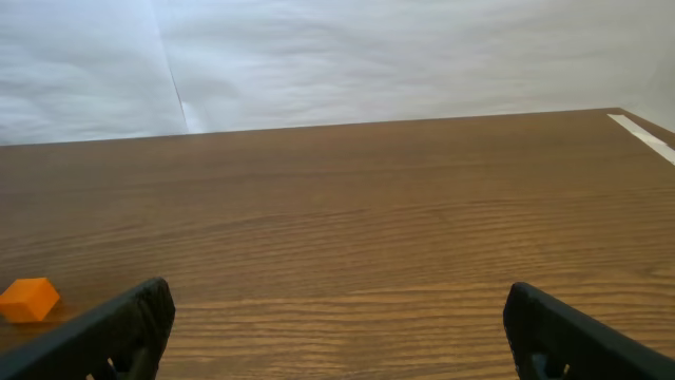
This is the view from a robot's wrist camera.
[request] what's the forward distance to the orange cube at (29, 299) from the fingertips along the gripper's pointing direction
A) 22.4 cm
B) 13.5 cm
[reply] B
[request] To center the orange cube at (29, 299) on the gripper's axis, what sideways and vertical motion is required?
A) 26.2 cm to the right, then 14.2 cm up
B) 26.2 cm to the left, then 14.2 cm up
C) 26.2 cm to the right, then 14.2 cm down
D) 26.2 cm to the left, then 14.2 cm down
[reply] D
